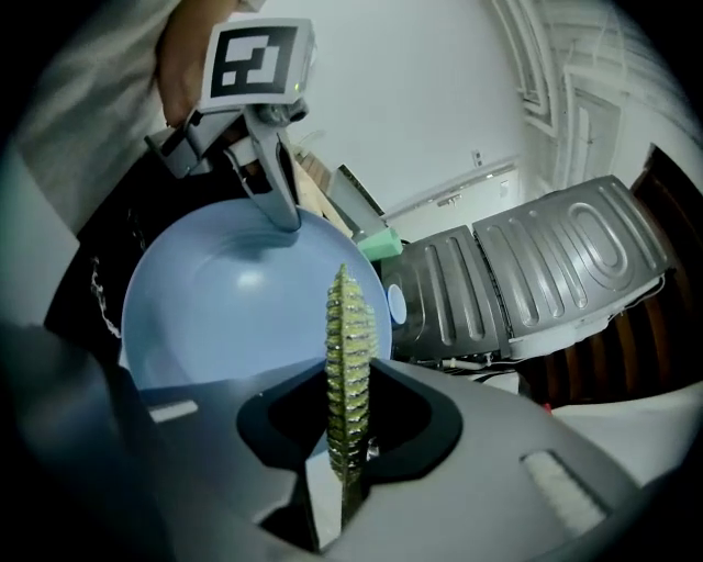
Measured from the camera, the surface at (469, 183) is 168.8cm away.
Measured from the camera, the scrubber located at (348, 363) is 8.0cm away.
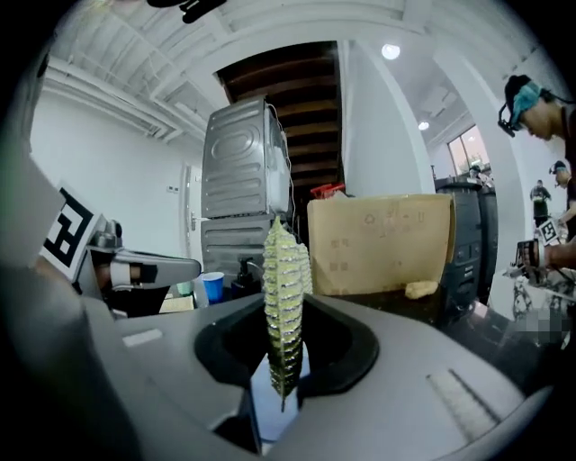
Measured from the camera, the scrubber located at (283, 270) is 8.4cm away.
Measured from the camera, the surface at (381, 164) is 88.8cm away.
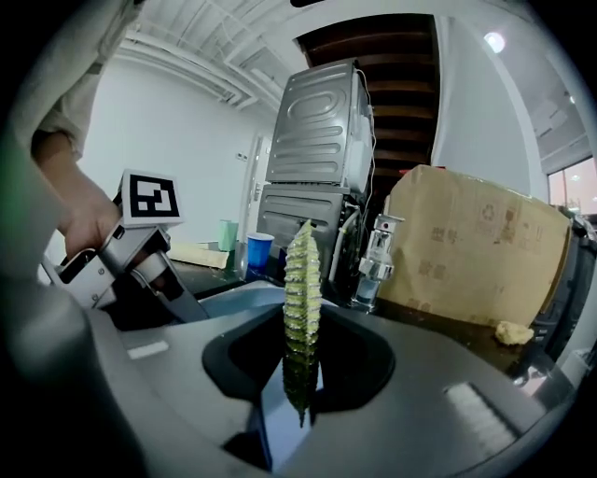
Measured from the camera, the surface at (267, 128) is 217.7cm away.
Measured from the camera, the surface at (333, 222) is 59.3cm away.
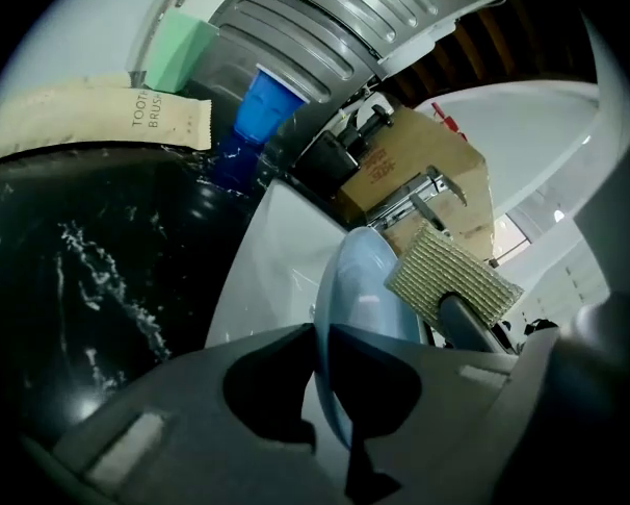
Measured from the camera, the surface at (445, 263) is 12.4cm away.
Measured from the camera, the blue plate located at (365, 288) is 16.2cm away.
